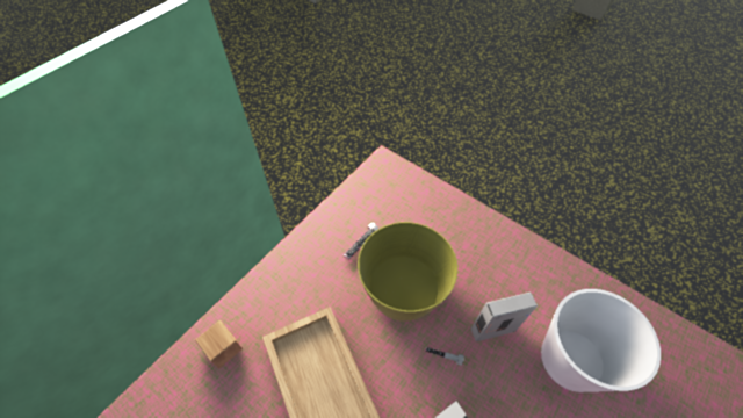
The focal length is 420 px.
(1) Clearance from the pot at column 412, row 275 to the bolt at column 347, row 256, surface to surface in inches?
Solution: 1.1 in
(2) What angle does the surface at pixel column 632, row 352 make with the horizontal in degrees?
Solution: 79 degrees
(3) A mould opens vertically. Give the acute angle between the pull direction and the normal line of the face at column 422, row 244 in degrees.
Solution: 78 degrees
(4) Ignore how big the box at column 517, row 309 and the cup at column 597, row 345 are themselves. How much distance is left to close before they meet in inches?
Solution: 0.6 in
